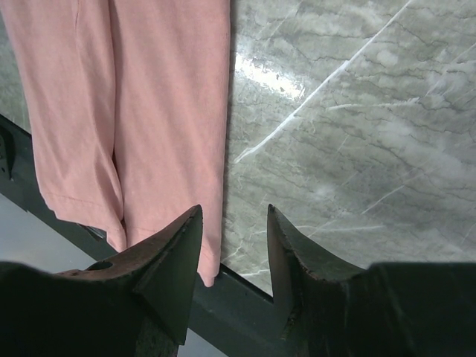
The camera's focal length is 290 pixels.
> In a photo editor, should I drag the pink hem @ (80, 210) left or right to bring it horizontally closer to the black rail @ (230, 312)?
right
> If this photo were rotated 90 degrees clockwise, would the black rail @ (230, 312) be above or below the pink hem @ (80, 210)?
below
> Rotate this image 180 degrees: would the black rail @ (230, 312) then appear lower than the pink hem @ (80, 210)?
no
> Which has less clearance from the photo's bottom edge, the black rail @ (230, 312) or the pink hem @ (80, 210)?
the black rail
